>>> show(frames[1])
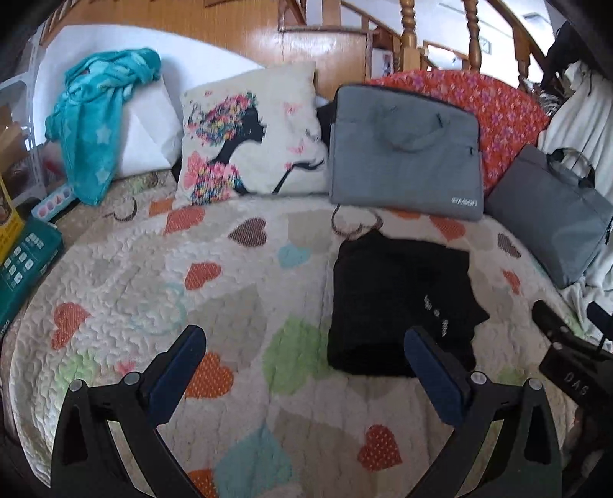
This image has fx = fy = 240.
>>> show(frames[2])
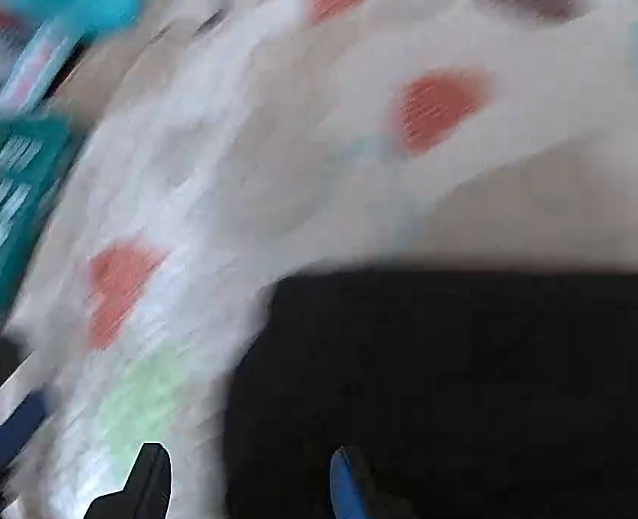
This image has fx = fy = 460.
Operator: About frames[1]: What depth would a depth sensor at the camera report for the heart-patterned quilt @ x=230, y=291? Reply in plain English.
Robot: The heart-patterned quilt @ x=230, y=291 lies at roughly 31.6 cm from the camera.
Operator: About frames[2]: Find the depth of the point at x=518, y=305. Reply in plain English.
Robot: The z-distance from the camera to the point at x=518, y=305 is 15.9 cm.
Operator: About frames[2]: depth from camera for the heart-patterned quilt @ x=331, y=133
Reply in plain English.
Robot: The z-distance from the camera to the heart-patterned quilt @ x=331, y=133 is 28.0 cm.
